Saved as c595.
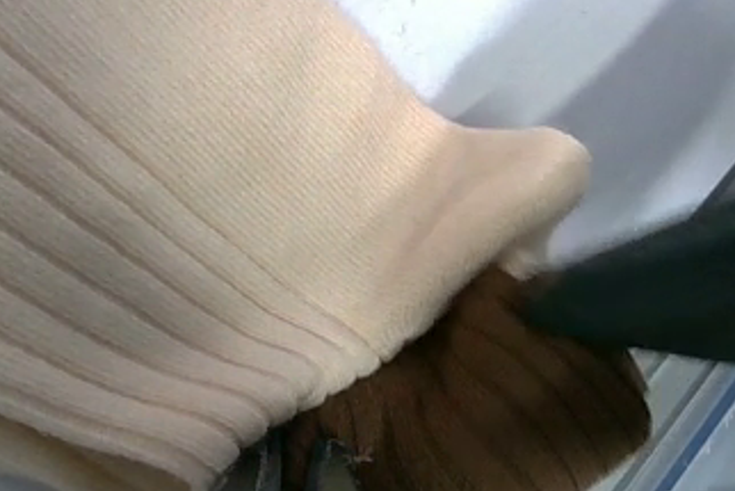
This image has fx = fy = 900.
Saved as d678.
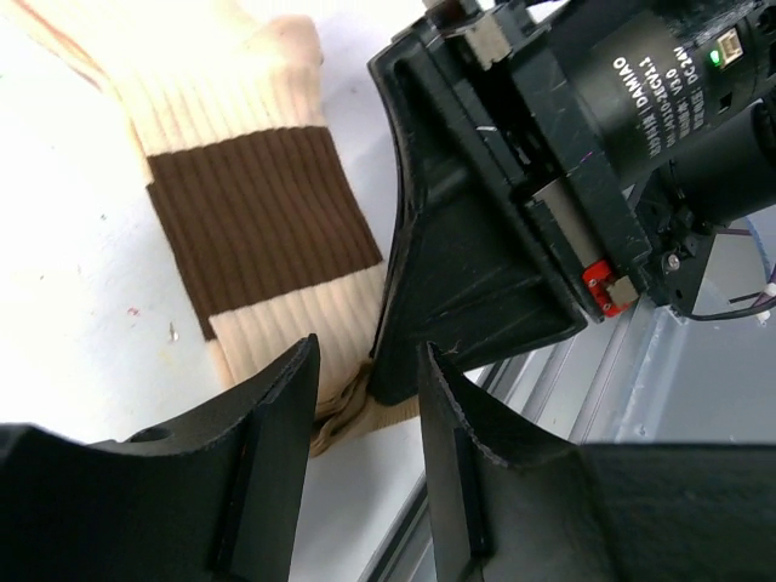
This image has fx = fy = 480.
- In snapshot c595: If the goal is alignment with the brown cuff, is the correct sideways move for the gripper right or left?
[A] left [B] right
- B
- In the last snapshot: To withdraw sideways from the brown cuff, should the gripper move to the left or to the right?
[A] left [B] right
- B
